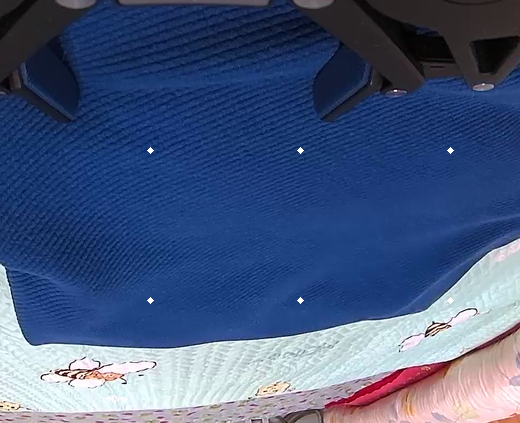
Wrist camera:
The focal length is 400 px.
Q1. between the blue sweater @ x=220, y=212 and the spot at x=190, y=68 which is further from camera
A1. The blue sweater @ x=220, y=212 is more distant.

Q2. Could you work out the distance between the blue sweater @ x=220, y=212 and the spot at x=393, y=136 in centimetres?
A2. My estimate is 9.2 cm.

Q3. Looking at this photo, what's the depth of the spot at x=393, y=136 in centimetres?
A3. It's roughly 18.4 cm from the lens.

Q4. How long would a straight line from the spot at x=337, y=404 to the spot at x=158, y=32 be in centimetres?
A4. Best guess: 171.6 cm.

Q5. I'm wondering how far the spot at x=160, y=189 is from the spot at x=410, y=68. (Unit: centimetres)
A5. Best guess: 12.2 cm.

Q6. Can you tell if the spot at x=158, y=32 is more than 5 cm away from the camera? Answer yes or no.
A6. yes

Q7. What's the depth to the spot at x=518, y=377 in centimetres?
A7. About 73.0 cm from the camera.

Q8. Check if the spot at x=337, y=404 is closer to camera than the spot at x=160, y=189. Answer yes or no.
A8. no

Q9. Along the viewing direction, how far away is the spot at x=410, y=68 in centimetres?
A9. It's about 8.5 cm away.

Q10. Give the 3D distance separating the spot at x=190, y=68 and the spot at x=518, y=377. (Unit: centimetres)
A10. Estimated: 96.4 cm.

